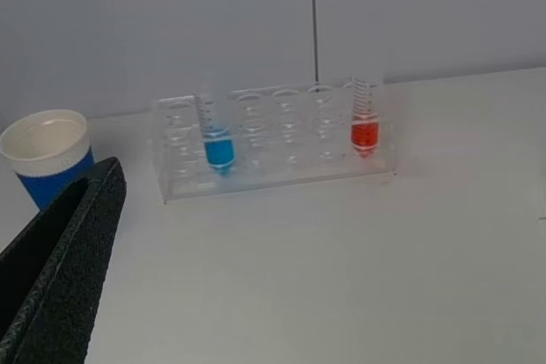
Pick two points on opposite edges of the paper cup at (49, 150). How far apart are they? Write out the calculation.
True size ≈ 7.6 cm
Opposite edges: (17, 173), (86, 125)
Apparent size = √((86 − 17)² + (173 − 125)²) = 84 px
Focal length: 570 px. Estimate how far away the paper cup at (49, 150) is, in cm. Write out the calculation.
Distance from the camera = focal length × true size ÷ apparent size = 570 × 7.6 ÷ 84 = 51.6 cm
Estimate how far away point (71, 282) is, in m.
0.09
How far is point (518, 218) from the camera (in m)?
0.53
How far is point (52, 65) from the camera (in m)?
0.67
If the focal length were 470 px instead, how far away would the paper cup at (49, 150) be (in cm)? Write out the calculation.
Distance from the camera = focal length × true size ÷ apparent size = 470 × 7.6 ÷ 84 = 42.5 cm
